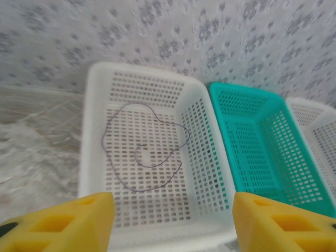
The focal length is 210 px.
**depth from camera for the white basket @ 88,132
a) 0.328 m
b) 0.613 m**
a) 0.328 m

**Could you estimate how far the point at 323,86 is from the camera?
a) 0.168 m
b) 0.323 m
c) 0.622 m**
c) 0.622 m

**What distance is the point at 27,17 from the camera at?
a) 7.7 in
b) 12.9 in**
b) 12.9 in

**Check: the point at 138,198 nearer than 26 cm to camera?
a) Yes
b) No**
b) No

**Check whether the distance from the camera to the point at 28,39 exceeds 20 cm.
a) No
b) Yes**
b) Yes

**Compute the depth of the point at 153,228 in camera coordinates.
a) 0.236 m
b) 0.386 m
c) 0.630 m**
b) 0.386 m

